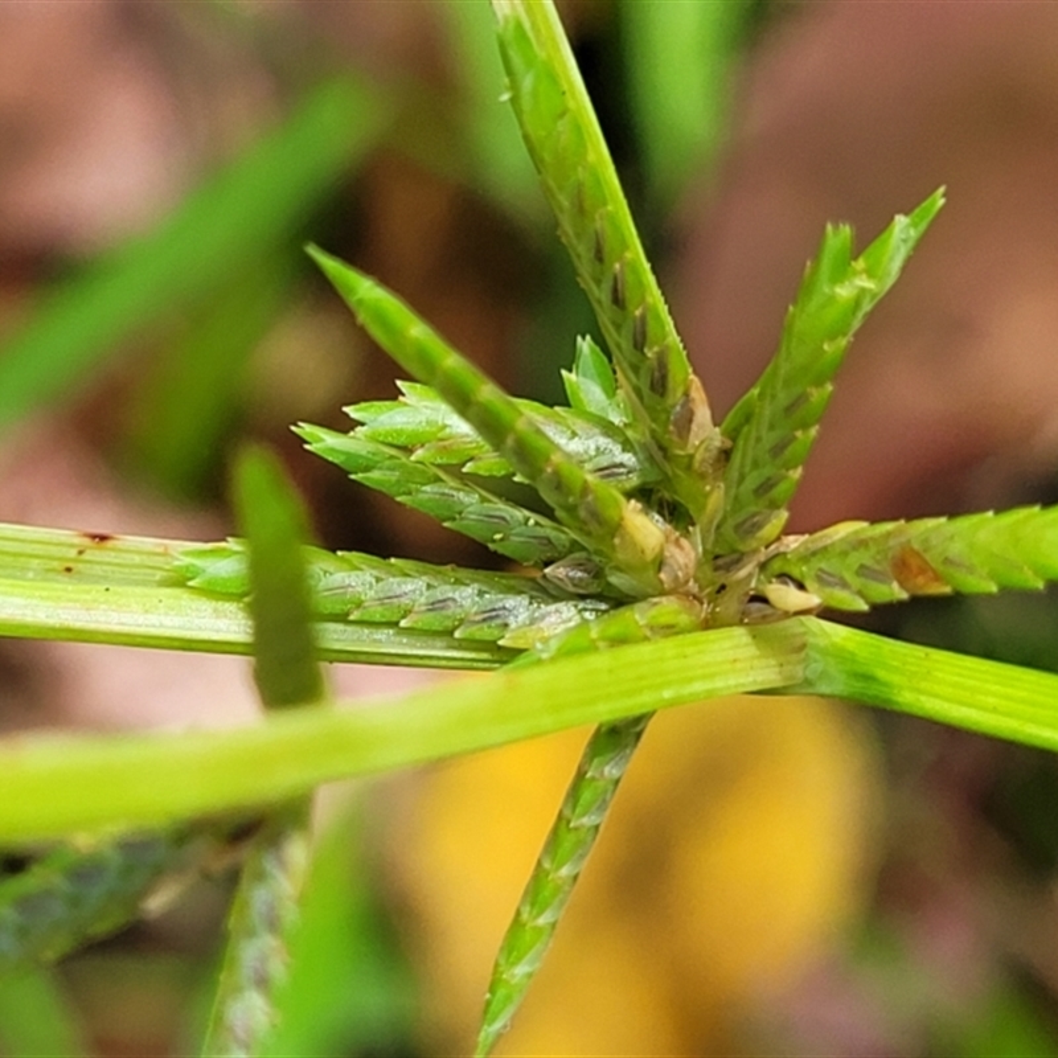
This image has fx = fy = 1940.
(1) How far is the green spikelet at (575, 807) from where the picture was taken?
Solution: 4.8 cm
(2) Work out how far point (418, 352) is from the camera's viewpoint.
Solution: 4.1 cm
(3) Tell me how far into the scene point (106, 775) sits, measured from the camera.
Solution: 3.3 cm
